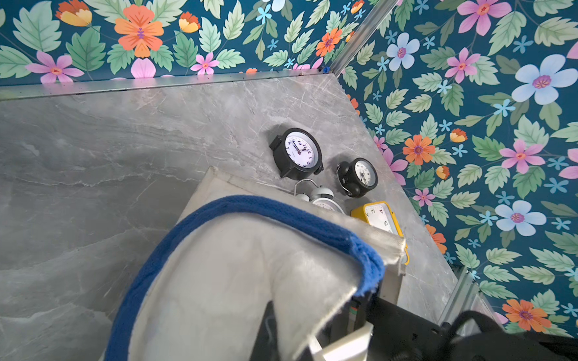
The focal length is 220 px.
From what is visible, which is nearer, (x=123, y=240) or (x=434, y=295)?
(x=123, y=240)

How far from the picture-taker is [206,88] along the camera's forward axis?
475 mm

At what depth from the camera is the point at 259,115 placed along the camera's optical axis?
518 mm

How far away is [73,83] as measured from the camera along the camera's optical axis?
0.36 m

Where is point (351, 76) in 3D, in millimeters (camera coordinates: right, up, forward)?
(209, 327, 750)

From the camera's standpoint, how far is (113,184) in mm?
323

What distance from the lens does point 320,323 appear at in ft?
0.27

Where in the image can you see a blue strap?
[253, 206]

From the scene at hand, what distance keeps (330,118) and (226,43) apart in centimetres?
31.8

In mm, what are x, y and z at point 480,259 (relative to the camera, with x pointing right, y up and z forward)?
(542, -211, 623)

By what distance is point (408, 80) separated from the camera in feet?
2.07

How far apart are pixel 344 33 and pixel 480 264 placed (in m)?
0.73

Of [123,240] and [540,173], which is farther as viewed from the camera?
[540,173]

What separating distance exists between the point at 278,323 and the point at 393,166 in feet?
2.45

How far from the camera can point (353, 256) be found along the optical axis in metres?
0.10

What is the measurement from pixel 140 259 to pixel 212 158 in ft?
0.63

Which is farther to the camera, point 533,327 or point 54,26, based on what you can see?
point 533,327

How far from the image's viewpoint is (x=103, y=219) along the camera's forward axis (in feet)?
0.98
